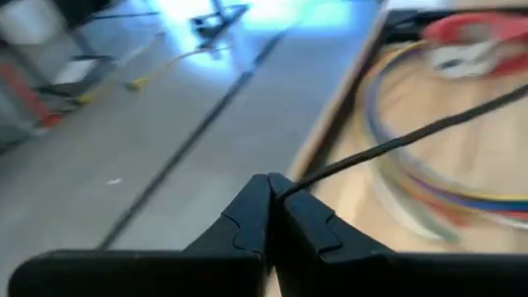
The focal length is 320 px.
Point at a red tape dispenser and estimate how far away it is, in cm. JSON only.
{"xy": [486, 43], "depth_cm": 40.7}
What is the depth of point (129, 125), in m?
2.236
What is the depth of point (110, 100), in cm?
261.3
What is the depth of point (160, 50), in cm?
299.3
